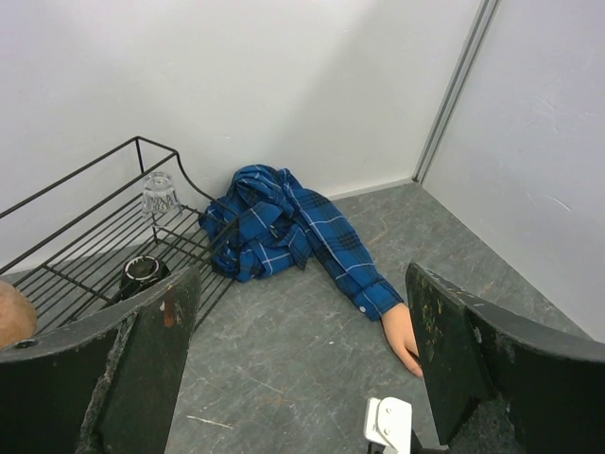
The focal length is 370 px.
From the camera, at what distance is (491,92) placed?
864mm

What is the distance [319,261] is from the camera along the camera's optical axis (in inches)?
30.55

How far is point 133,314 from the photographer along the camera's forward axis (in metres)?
0.096

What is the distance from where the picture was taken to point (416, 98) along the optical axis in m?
0.911

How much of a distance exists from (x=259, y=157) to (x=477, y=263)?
55.4cm

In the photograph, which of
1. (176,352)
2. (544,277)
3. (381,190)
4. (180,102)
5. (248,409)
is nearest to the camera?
(176,352)

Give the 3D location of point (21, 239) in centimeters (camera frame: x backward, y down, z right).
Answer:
(-67.2, 2.1, -52.6)

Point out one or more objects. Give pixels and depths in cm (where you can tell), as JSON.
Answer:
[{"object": "clear ribbed glass", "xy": [162, 194]}, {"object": "dark round jar", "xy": [143, 272], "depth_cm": 55.1}]

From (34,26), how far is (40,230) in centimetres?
35.7

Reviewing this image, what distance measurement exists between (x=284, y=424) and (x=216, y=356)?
152 millimetres

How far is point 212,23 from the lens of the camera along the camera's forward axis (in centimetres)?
58.5

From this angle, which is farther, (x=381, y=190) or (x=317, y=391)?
(x=381, y=190)

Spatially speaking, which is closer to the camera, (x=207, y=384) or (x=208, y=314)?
(x=207, y=384)

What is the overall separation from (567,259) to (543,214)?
0.361 ft

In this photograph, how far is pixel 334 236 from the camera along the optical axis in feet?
2.508

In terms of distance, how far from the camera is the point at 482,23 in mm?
823

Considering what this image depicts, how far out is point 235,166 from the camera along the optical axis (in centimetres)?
78.6

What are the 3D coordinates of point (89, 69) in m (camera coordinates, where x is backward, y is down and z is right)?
(-0.546, -0.237, -0.326)
